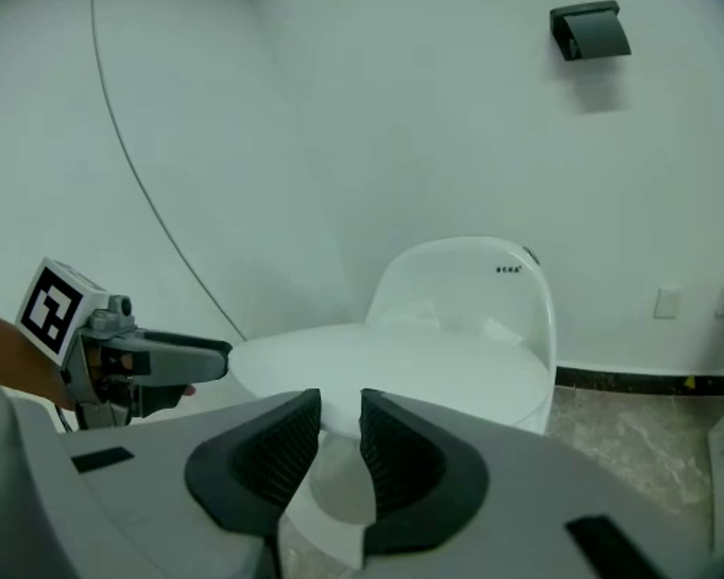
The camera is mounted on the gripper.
Query: How far is the point at (171,360) from where the picture was taken? Use centimetres.
Result: 13.1 cm
Query: camera to the point at (240,130) distance pls
Use centimetres.
Result: 68.7 cm
Query: How much distance lies between the point at (445,273) and the point at (351,299), point to point? Use centimetres.
Result: 76.7 cm
Query: Which lies at a shorter distance from the camera: the point at (445,273) or the point at (255,211)?
Result: the point at (445,273)
Query: What depth would a depth sensor at the camera report for the point at (351,299)? Use centimetres.
Result: 118.6 cm
Query: Let me know the depth of the point at (500,173). Use centimetres.
Result: 52.2 cm
Query: Between the point at (174,224) and the point at (171,360), what's the distance? Use centimetres.
Result: 69.9 cm
